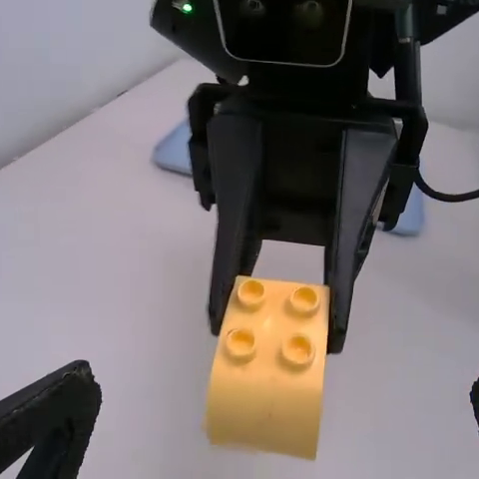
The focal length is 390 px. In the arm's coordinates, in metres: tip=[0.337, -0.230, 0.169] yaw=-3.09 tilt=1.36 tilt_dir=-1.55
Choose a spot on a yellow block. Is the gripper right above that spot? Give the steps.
Yellow block: at (268, 370)
Spot straight below the gripper: (279, 404)
Error right in the image ≈ -0.004 m
Error up in the image ≈ 0.008 m
Image right, in the arm's axes = (cos(yaw), sin(yaw)) = (cos(-3.09), sin(-3.09)) = (-0.999, -0.052)
Image up, in the arm's axes = (-sin(yaw), cos(yaw)) = (0.052, -0.999)
Move = error right × image right + error up × image up = -0.004 × (-0.999, -0.052) + 0.008 × (0.052, -0.999) = (0.004, -0.008) m
Target = tip + move = (0.337, -0.230) + (0.004, -0.008) = (0.341, -0.238) m
Length of the move = √(0.004² + (-0.008)²) = 0.009 m
Lined up (within 0.02 m)? 0.009 < 0.02, so yes
